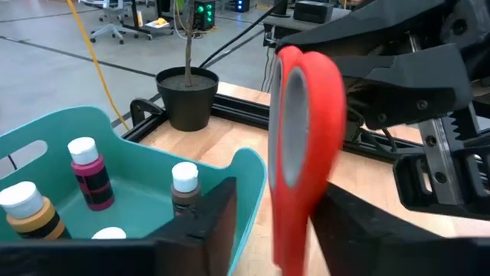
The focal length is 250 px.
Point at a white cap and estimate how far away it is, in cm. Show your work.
Pixel: (21, 198)
Edges: (13, 186), (28, 216)
Apparent size = √((28 - 13)² + (216 - 186)²) = 34 px
Physical size ≈ 3.1 cm
Distance from the camera = focal length · physical size / apparent size = 250 · 3.1 / 34 = 22.8 cm
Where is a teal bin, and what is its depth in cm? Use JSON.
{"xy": [138, 164], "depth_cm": 34.9}
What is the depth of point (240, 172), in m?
0.29
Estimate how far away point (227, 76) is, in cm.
291.0
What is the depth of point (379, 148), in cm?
47.8
